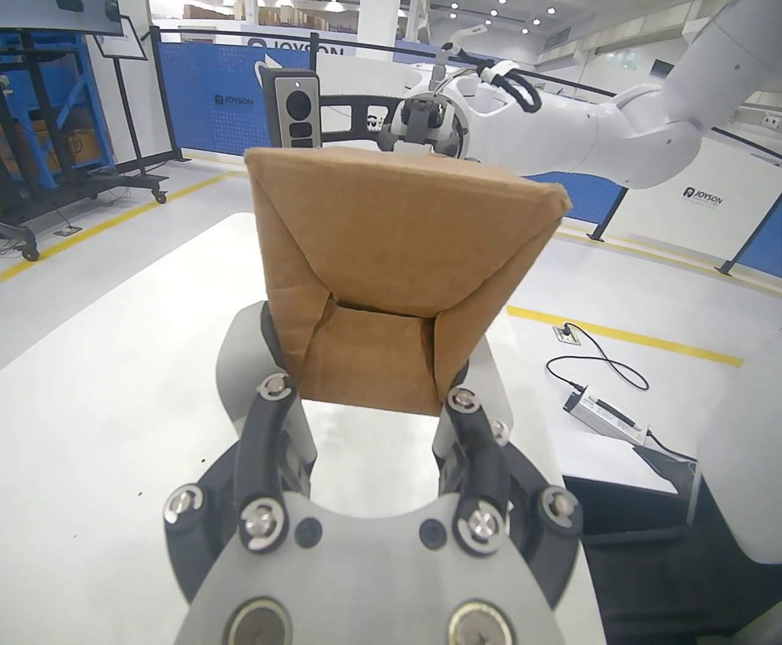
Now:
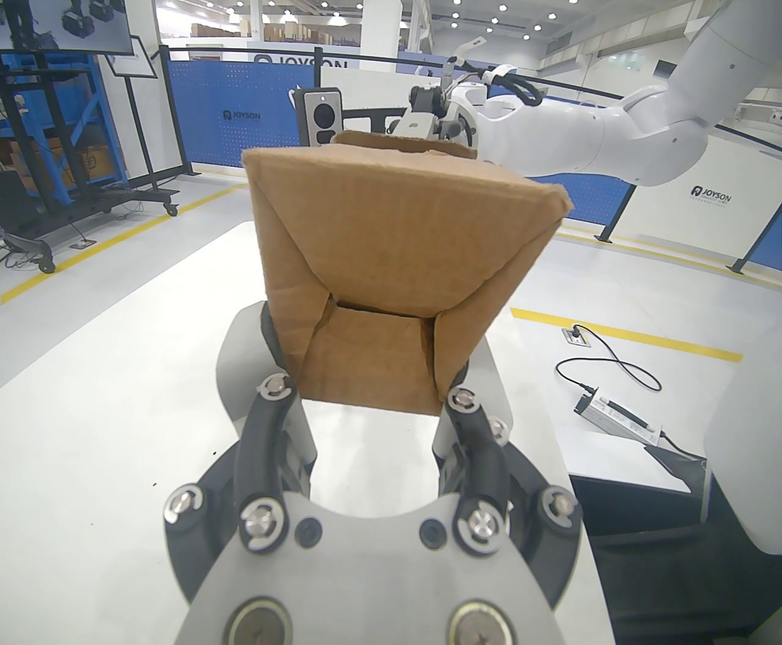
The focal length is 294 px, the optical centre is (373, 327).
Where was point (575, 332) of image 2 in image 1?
[566, 330]
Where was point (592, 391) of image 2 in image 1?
[582, 389]
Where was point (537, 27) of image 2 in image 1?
[536, 21]
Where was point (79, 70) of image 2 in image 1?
[66, 50]
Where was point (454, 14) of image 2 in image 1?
[453, 5]
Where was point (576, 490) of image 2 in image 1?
[569, 489]
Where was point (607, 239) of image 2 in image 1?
[599, 238]
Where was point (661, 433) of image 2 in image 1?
[647, 432]
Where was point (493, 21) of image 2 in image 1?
[492, 13]
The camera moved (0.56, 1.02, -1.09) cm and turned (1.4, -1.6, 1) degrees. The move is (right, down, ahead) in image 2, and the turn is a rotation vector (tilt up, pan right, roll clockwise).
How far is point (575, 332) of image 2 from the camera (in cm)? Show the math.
In image 1: (566, 330)
Lens distortion: small
Corrected for the turn = (566, 330) rotated by (-1.4, 1.6, -1) degrees = (578, 334)
Parallax in x = 578 - 575 = 3 px, too small to triangulate
Estimated depth ≈ 153.9 cm
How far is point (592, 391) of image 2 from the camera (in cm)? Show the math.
In image 1: (582, 389)
Lens distortion: too large to triangulate
Estimated depth ≈ 117.8 cm
